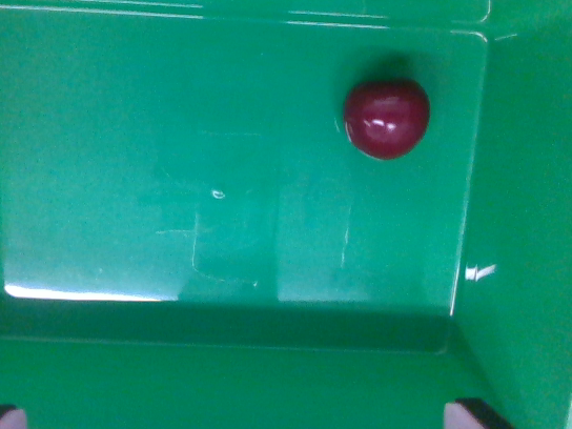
Prompt: Scanning sideways across the image, starting from which edge, right or left, would the green plastic tray at pixel [152, 239] turn up sooner?
Response: left

Prompt: Would the part of the green plastic tray at pixel [152, 239] be in the half of this photo touching the neighbouring image if the neighbour went on the left?
Response: yes

